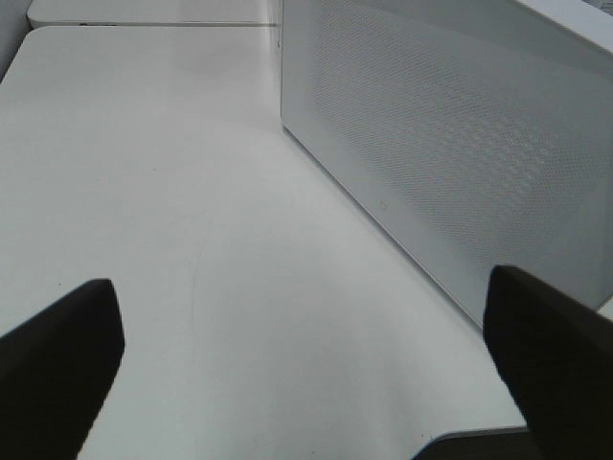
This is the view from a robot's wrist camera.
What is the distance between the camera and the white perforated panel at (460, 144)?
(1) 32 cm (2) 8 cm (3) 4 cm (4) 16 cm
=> (1)
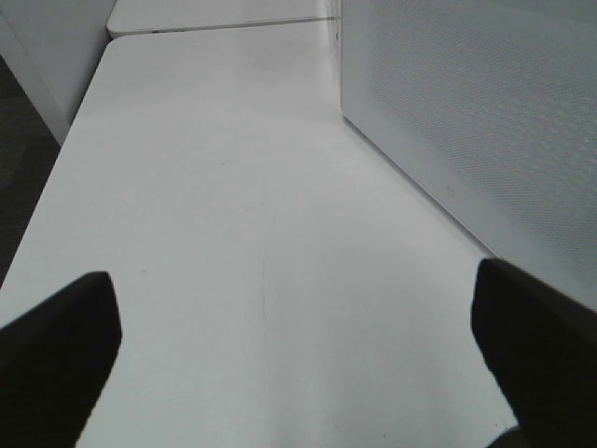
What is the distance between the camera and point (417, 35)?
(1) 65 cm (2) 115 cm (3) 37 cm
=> (3)
